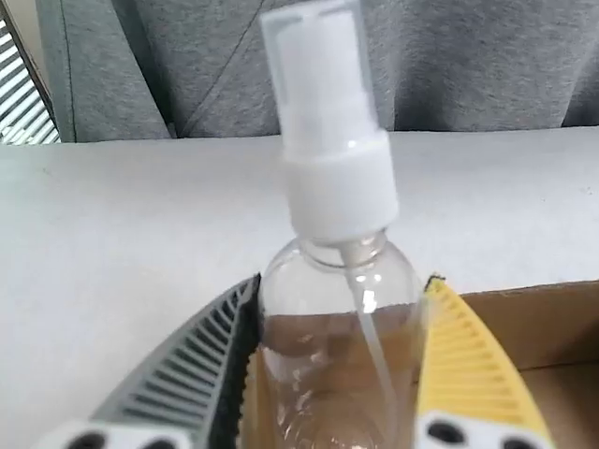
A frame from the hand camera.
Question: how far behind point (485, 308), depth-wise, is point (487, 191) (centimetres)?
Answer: 13.3 cm.

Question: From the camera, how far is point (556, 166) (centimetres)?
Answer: 31.8 cm.

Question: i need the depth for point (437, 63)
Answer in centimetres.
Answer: 30.5 cm.

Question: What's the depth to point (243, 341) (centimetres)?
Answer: 10.7 cm.

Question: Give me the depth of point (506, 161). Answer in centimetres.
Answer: 32.4 cm.

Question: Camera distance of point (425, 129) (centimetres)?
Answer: 35.1 cm.

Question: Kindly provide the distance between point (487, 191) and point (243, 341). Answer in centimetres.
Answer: 25.3 cm.

